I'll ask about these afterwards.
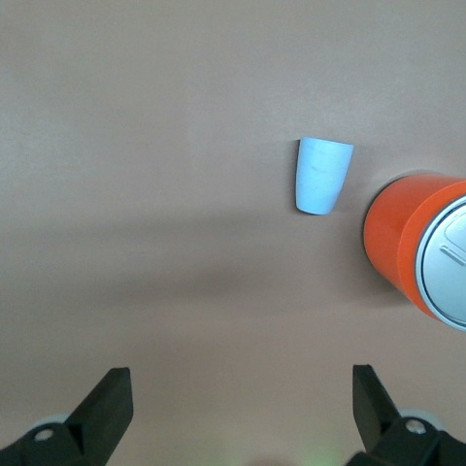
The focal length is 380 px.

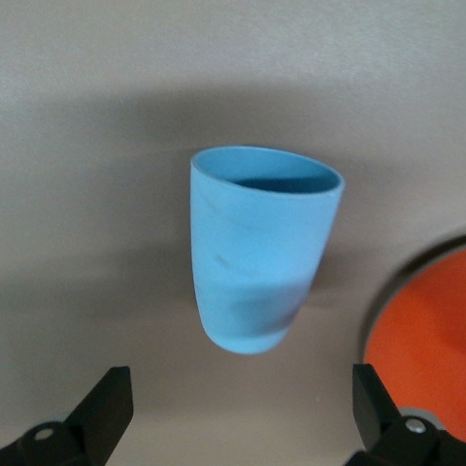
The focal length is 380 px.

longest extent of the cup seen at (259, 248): 121 mm
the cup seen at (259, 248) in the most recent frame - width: 71 mm
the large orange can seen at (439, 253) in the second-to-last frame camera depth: 408 mm
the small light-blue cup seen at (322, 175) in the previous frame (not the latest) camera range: 531 mm
